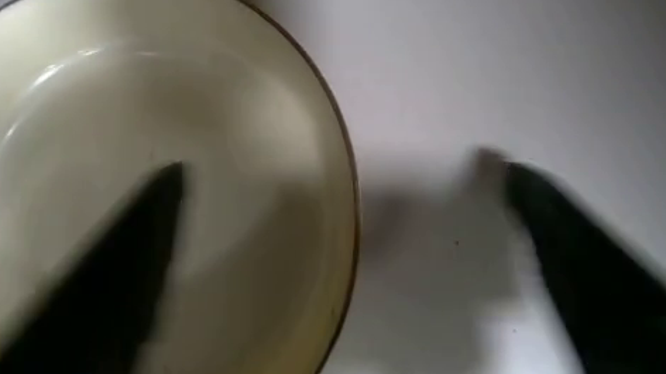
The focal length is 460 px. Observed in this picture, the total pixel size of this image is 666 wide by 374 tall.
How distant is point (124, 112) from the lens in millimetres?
159

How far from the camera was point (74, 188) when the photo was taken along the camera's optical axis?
0.160 metres

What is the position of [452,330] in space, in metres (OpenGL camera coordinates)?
(0.035, -0.043, -0.138)

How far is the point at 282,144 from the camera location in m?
0.149

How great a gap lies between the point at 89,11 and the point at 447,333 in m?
0.156

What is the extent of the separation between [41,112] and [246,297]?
10.0 centimetres

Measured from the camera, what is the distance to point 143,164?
15.8 centimetres

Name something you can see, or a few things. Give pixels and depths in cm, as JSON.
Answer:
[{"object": "bare shelf", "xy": [543, 47], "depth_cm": 14.2}, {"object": "small dish", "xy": [78, 116], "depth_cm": 16.0}]

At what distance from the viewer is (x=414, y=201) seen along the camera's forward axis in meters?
0.143

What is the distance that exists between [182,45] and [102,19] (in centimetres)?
2.9

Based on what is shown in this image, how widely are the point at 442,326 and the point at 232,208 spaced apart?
0.249 ft

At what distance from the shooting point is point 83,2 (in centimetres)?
15.0

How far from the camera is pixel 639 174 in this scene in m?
0.136

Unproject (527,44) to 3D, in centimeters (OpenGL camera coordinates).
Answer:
(5.9, 4.4, -14.3)

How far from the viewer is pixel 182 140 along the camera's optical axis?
0.157 m
